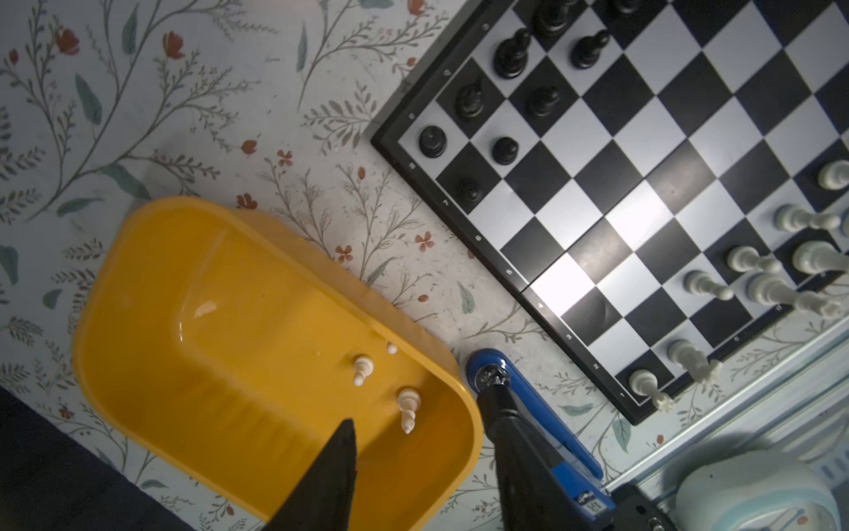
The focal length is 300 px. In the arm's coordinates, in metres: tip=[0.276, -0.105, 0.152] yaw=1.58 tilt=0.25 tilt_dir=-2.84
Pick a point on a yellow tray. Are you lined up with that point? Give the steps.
Yellow tray: pixel (206, 321)
Where the gripper would land: (435, 293)
Offset right in the picture ≈ -0.186 m
Offset up in the picture ≈ -0.024 m
Picture right, in the arm's axes = (cos(yaw), sin(yaw)) = (cos(1.58), sin(1.58)) = (-0.009, 1.000)
Picture up, in the arm's axes = (-sin(yaw), cos(yaw)) = (-1.000, -0.009)
Move = offset right · picture right + offset up · picture up = -0.186 · (-0.009, 1.000) + (-0.024) · (-1.000, -0.009) = (0.026, -0.186) m
New position = tip + move = (0.276, -0.105) + (0.026, -0.186) = (0.302, -0.291) m
Length of the move = √(0.026² + (-0.186)²) = 0.188 m
Lined up (within 0.02 m)? 0.188 ≥ 0.02, so no
